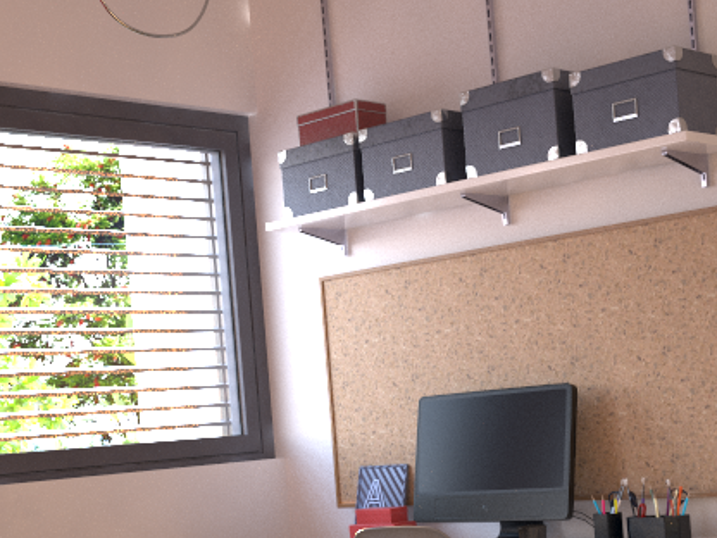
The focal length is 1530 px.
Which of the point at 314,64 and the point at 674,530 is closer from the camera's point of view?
the point at 674,530

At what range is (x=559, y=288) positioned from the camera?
15.8 feet

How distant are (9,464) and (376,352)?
133 cm

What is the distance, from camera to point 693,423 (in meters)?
4.51

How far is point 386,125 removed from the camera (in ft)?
16.4

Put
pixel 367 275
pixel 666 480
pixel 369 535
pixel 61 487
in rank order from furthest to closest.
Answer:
1. pixel 367 275
2. pixel 61 487
3. pixel 666 480
4. pixel 369 535

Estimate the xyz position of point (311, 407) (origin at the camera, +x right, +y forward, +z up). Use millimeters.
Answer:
(-173, 5579, -507)

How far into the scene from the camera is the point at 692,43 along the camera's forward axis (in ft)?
15.1

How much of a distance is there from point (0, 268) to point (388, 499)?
1.52 m

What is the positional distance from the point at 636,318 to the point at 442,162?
0.77 m

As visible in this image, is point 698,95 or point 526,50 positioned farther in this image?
point 526,50

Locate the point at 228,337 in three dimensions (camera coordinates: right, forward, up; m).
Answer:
(-0.48, 5.63, -0.25)

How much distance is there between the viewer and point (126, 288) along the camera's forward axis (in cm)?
529

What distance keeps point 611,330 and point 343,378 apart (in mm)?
1095

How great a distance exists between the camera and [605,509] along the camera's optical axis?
4.75 m

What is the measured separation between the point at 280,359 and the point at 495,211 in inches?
44.6

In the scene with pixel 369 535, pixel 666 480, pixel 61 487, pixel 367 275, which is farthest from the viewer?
pixel 367 275

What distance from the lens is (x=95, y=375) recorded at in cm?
514

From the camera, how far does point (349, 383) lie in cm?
539

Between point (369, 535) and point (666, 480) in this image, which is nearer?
point (369, 535)

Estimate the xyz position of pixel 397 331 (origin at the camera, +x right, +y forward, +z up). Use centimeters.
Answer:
(13, 526, -22)

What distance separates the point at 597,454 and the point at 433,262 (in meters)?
0.88

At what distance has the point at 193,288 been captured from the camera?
5.53 metres
